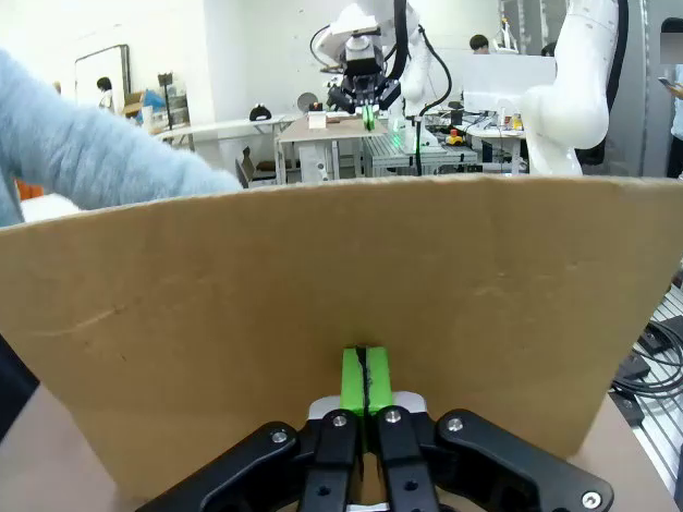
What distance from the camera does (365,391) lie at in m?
0.12

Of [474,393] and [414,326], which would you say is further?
[474,393]

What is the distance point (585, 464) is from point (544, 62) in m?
2.17

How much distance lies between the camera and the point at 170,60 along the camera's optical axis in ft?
13.72

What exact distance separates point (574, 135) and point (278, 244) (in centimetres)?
64.5

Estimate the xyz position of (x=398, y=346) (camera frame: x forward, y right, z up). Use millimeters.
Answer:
(157, 23, -37)

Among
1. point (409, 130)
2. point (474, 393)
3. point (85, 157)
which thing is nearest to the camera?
point (474, 393)

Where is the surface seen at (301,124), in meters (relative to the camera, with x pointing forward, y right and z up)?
(2.546, -0.269, 0.881)

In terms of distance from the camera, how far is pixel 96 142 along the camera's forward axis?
0.35 metres

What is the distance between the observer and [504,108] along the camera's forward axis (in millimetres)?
2058

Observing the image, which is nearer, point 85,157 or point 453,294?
point 453,294

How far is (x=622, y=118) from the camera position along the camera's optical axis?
2.79 m

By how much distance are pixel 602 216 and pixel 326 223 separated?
9.8 cm

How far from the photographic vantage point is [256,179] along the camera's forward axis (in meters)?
4.66

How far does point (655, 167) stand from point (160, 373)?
3.65m

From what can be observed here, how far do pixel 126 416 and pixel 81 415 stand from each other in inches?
1.48

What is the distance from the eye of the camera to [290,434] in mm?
98

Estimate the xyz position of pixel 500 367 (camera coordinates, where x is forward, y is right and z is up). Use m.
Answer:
(0.169, 0.074, -0.052)

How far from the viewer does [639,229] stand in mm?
122

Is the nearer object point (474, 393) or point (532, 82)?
point (474, 393)

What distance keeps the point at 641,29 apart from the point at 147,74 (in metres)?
5.34

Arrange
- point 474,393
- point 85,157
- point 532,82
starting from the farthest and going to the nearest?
point 532,82 > point 85,157 > point 474,393

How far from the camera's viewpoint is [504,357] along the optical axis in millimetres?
165
